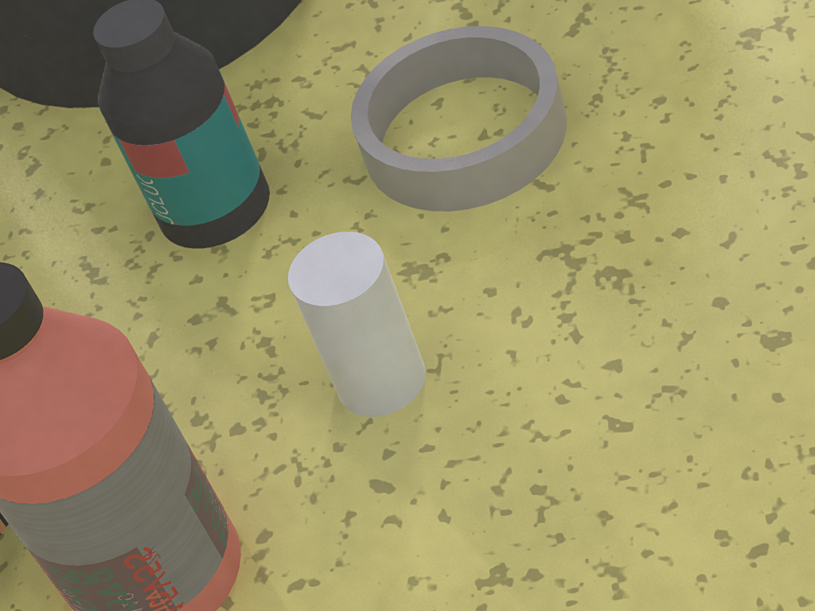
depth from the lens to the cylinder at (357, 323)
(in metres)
0.620 m
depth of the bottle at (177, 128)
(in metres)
0.695 m
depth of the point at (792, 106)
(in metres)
0.716 m
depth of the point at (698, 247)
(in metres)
0.677 m
